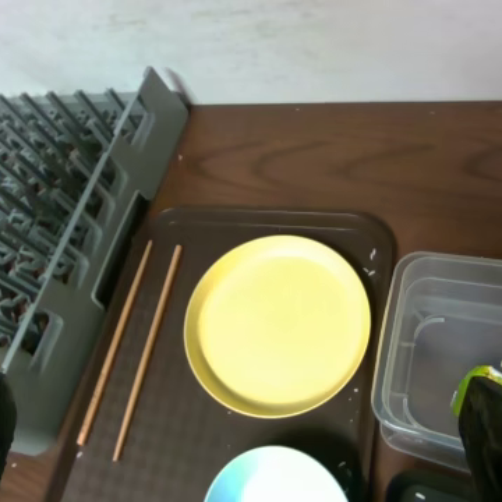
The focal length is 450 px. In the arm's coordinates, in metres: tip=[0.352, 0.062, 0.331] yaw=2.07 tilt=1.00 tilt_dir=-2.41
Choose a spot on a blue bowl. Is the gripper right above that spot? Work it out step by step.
Blue bowl: pixel (274, 474)
Spot straight below the gripper: (371, 491)
Error right in the image ≈ -0.075 m
Error up in the image ≈ 0.013 m
Image right, in the arm's axes = (cos(yaw), sin(yaw)) = (cos(2.07), sin(2.07)) = (-0.479, 0.878)
Image up, in the arm's axes = (-sin(yaw), cos(yaw)) = (-0.878, -0.479)
Move = error right × image right + error up × image up = -0.075 × (-0.479, 0.878) + 0.013 × (-0.878, -0.479) = (0.025, -0.072) m
Target = tip + move = (0.352, 0.062) + (0.025, -0.072) = (0.377, -0.010) m
Length of the move = √(0.025² + (-0.072)²) = 0.076 m
Lined up (within 0.02 m)? 0.076 ≥ 0.02, so no
